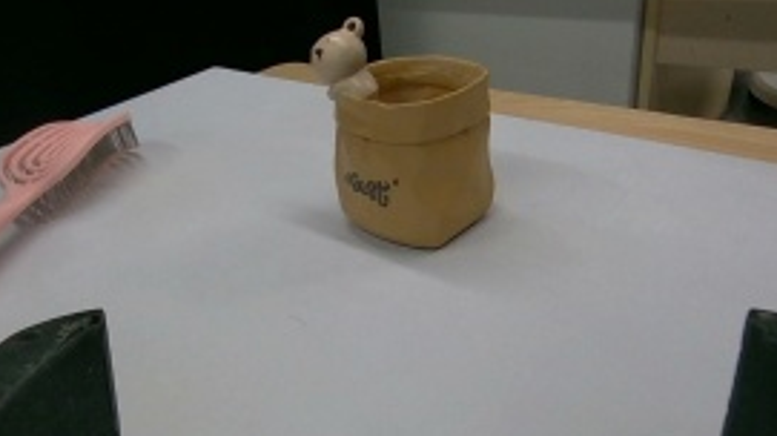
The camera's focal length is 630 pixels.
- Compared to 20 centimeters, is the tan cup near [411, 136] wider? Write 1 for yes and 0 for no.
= 0
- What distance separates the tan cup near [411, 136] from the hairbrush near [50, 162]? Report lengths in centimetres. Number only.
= 27
